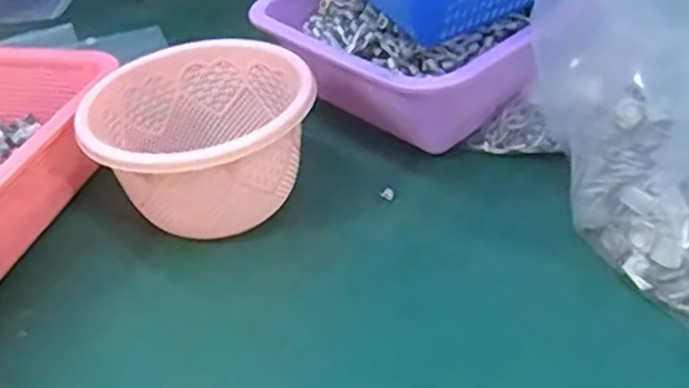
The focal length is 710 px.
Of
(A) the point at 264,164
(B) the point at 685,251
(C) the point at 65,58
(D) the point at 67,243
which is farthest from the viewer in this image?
(C) the point at 65,58

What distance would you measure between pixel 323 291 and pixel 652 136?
23.0cm

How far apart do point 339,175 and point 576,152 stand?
16.3cm

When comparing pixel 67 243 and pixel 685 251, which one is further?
pixel 67 243

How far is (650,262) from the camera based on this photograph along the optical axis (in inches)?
15.86

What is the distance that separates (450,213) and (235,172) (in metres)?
0.147

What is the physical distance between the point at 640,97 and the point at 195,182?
293mm

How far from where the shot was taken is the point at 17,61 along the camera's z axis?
0.551 metres

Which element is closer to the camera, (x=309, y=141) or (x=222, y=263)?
(x=222, y=263)

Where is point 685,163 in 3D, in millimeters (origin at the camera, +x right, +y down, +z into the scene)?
(207, -19, 430)

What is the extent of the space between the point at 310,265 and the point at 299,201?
0.061 m

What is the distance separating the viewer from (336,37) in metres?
0.538

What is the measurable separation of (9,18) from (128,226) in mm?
466

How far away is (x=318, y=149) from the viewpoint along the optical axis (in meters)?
0.528

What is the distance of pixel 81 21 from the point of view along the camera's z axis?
0.801 meters

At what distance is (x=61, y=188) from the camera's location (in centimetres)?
49.7

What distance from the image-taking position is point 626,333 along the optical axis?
0.379 meters

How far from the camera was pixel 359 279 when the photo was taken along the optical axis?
1.427 ft

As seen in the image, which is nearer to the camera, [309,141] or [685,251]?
[685,251]

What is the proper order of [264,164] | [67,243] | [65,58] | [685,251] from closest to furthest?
[685,251], [264,164], [67,243], [65,58]

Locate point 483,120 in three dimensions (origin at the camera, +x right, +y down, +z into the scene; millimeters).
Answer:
(103, -54, 526)

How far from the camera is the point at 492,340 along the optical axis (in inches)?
15.14

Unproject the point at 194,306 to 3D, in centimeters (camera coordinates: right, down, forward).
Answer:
(-9.1, 6.8, 43.0)
